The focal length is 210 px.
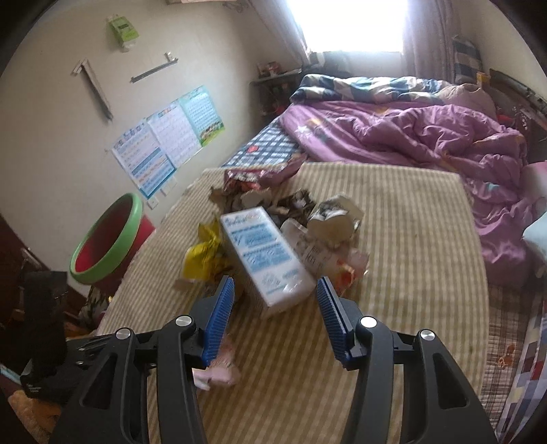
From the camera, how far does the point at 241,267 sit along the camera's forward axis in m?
0.19

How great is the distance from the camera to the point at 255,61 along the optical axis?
2233 millimetres

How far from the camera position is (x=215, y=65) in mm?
1743

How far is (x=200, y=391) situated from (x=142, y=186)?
5.684 ft

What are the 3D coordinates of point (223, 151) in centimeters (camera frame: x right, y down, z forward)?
(-56.9, -88.2, 218.0)

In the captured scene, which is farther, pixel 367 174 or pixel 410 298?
pixel 367 174

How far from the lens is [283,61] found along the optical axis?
7.257 ft

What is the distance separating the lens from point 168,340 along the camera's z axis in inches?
2.46

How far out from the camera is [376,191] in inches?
10.87

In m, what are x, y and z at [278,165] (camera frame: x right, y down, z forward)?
(0.008, -0.123, 0.389)

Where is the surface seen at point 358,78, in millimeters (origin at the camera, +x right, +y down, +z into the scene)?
(735, -1323, 1360)

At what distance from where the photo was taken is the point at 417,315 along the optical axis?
0.16m

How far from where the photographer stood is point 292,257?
0.653 ft

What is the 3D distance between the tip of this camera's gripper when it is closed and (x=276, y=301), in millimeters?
41

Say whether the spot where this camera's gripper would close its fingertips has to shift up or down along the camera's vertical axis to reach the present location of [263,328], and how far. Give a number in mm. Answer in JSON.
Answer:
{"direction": "down", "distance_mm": 65}

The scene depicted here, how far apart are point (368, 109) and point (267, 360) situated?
1.45 metres

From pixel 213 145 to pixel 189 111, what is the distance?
0.48 metres

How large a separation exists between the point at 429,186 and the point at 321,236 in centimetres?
20.7

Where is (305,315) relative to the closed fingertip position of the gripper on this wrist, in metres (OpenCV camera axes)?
(0.030, 0.049, 0.068)

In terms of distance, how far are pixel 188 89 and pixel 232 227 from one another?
6.873ft

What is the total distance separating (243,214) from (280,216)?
5.2 centimetres

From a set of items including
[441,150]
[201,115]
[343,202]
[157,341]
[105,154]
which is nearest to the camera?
[157,341]

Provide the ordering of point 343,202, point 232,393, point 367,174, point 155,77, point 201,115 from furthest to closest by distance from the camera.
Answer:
point 201,115, point 155,77, point 367,174, point 343,202, point 232,393

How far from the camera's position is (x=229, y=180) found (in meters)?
0.28

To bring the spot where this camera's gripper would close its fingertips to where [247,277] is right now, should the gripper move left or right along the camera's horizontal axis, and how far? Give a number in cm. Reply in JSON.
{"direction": "left", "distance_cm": 2.5}

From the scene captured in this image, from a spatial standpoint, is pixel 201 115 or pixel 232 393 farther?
pixel 201 115
